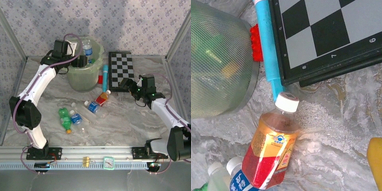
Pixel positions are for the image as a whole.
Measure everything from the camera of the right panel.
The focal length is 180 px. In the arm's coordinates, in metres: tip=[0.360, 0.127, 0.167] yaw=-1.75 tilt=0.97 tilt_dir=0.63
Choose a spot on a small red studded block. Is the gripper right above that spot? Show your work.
Small red studded block: at (255, 43)
Where the gripper would land: (379, 125)
Error right in the picture ~ -0.179 m
Error up in the picture ~ 0.135 m
Picture right, in the arm's axes = (cos(yaw), sin(yaw)) = (cos(-1.75), sin(-1.75)) = (-0.178, -0.984)
Picture up, in the arm's axes = (-sin(yaw), cos(yaw)) = (0.984, -0.178)
Move = error right * picture right + error up * picture up = -0.179 * (-0.178, -0.984) + 0.135 * (0.984, -0.178) = (0.165, 0.152) m
Target = tip + move = (0.360, 0.127) + (0.165, 0.152) = (0.525, 0.279) m
Distance to move = sqrt(0.165**2 + 0.152**2) = 0.224 m
Lined up (within 0.02 m)? 0.224 >= 0.02, so no
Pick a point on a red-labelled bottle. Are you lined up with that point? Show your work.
Red-labelled bottle: at (268, 151)
Where the gripper would land: (379, 125)
Error right in the picture ~ -0.118 m
Error up in the picture ~ -0.034 m
Picture right, in the arm's axes = (cos(yaw), sin(yaw)) = (cos(-1.75), sin(-1.75)) = (-0.178, -0.984)
Picture up, in the arm's axes = (-sin(yaw), cos(yaw)) = (0.984, -0.178)
Move = error right * picture right + error up * picture up = -0.118 * (-0.178, -0.984) + (-0.034) * (0.984, -0.178) = (-0.012, 0.122) m
Target = tip + move = (0.360, 0.127) + (-0.012, 0.122) = (0.348, 0.249) m
Distance to move = sqrt((-0.012)**2 + 0.122**2) = 0.123 m
Lined up (within 0.02 m)? 0.123 >= 0.02, so no
